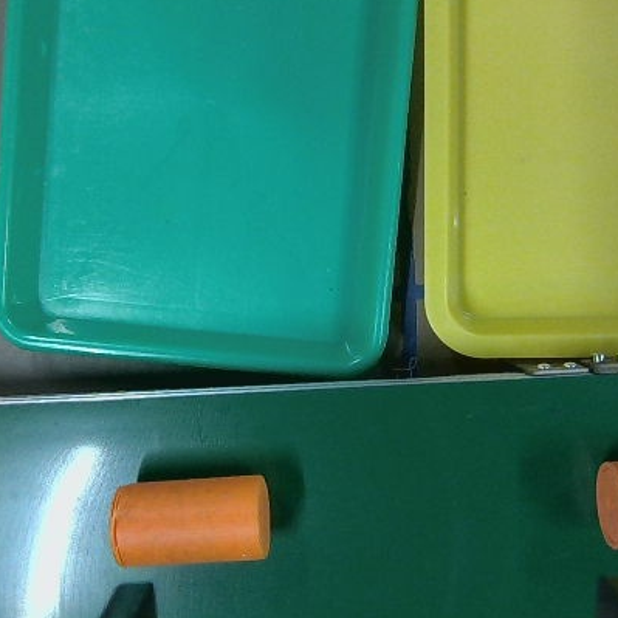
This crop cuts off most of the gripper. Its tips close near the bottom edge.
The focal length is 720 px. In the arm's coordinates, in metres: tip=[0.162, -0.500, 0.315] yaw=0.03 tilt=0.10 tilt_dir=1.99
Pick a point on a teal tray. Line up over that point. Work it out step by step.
Teal tray: pixel (206, 115)
Where the gripper would land: (358, 430)
Offset right in the image ≈ -0.092 m
Offset up in the image ≈ 0.198 m
Image right, in the arm's axes = (cos(yaw), sin(yaw)) = (cos(0.03), sin(0.03)) = (1.000, 0.030)
Image up, in the arm's axes = (-sin(yaw), cos(yaw)) = (-0.030, 1.000)
Move = offset right * image right + offset up * image up = -0.092 * (1.000, 0.030) + 0.198 * (-0.030, 1.000) = (-0.098, 0.195) m
Goal = tip + move = (0.162, -0.500) + (-0.098, 0.195) = (0.064, -0.305) m
Length of the move = sqrt((-0.098)^2 + 0.195^2) = 0.218 m
Lined up already (within 0.02 m)? 0.218 >= 0.02, so no
